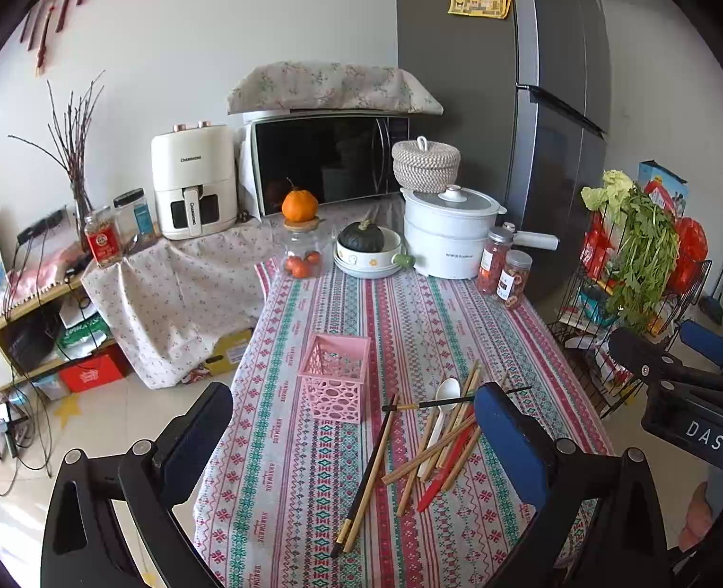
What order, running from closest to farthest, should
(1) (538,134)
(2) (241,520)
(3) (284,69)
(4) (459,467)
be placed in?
(2) (241,520), (4) (459,467), (3) (284,69), (1) (538,134)

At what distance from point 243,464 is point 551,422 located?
44.1cm

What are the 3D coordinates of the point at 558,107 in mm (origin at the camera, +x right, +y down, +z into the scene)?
(600, -571, 593)

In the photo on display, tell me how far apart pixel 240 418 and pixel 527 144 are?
895 millimetres

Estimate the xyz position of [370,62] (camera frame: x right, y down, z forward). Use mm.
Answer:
(42, -901, 866)

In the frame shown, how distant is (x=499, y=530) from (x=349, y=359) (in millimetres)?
303

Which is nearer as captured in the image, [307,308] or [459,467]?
[459,467]

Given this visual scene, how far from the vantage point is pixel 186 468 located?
0.212ft

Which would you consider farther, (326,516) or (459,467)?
(459,467)

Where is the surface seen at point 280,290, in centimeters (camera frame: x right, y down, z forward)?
(-17.9, -0.8, 62.9)

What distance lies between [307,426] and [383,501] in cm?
14.6

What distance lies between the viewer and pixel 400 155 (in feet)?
2.013

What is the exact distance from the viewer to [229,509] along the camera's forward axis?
0.804ft

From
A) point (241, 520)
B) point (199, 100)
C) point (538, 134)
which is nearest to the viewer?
point (241, 520)

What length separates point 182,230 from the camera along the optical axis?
2.084 feet

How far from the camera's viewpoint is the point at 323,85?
0.562m

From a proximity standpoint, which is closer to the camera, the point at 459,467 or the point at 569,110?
the point at 459,467

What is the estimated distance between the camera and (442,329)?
534 millimetres

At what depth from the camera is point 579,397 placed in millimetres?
362

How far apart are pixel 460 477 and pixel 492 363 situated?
0.725 ft

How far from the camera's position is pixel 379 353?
485mm

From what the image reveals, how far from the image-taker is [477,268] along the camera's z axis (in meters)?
0.646

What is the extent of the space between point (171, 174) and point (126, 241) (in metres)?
0.217
